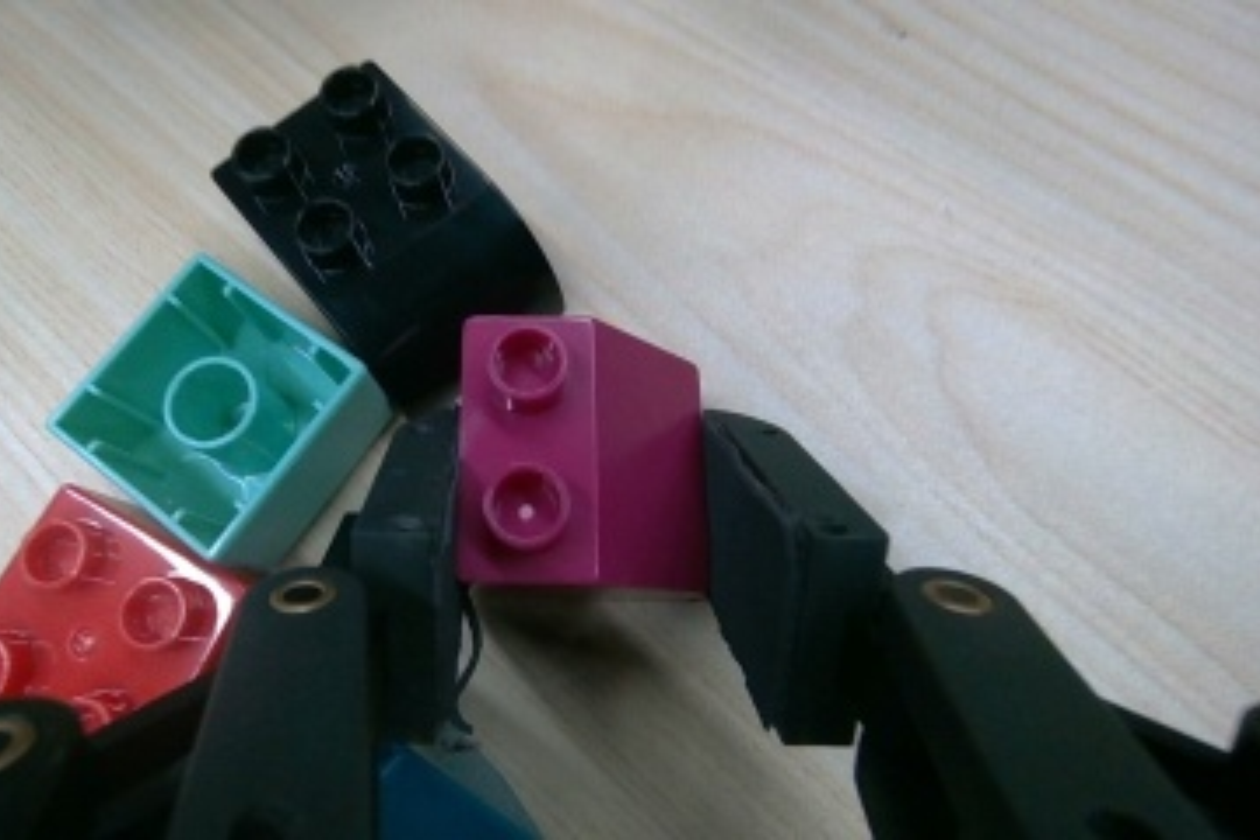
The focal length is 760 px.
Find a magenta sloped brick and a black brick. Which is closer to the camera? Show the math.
Magenta sloped brick: pixel (575, 456), depth ≈ 8.0 cm
Black brick: pixel (383, 218), depth ≈ 11.2 cm
Comparison: 8.0 < 11.2
Closer: magenta sloped brick
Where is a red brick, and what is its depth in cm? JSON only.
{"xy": [78, 614], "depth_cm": 9.9}
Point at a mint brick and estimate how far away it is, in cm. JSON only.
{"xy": [218, 411], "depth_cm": 10.9}
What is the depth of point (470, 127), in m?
0.139
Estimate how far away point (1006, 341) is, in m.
0.121
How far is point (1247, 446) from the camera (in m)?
0.114
